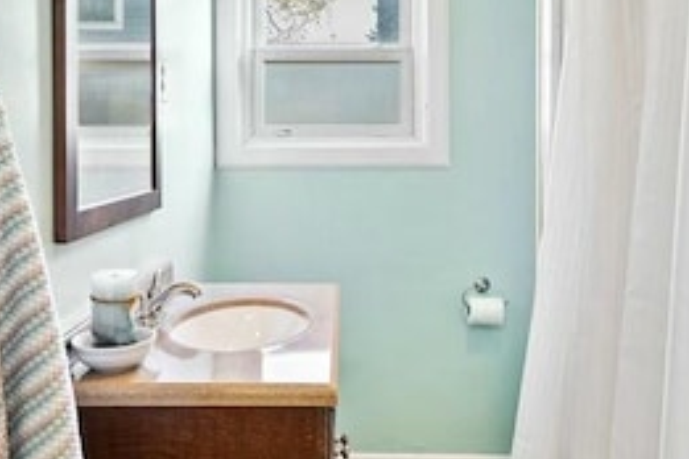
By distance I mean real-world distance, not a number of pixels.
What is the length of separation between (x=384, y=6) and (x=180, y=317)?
1.49m

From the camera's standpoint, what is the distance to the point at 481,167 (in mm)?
2366

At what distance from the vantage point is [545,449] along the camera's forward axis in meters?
1.45

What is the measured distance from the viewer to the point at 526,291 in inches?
94.7

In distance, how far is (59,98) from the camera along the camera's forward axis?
1.09 metres

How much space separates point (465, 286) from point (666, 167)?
135 centimetres

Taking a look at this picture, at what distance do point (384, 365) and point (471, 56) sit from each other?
1.17 metres

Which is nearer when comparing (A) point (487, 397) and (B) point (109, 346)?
(B) point (109, 346)

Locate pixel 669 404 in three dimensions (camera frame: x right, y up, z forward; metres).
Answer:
(0.52, -0.27, 1.09)

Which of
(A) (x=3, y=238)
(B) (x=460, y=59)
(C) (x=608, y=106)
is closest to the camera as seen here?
(A) (x=3, y=238)

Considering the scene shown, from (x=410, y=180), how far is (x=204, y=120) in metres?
0.77

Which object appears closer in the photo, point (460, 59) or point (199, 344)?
point (199, 344)

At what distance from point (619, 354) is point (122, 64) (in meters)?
1.15

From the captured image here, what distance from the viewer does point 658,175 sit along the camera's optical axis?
113 cm

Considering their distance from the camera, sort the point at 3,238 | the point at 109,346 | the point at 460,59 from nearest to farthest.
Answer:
the point at 3,238 → the point at 109,346 → the point at 460,59

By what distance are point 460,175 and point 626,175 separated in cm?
109

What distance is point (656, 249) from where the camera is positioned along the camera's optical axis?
3.81 ft

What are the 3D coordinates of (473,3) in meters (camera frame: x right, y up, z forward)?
(0.47, 0.83, 2.27)

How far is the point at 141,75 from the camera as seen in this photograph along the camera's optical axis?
1.47 m

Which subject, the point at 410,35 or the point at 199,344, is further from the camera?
the point at 410,35

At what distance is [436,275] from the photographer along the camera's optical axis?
7.96 ft

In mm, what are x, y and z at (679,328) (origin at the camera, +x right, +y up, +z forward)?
(524, -143, 1059)

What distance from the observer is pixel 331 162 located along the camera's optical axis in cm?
238
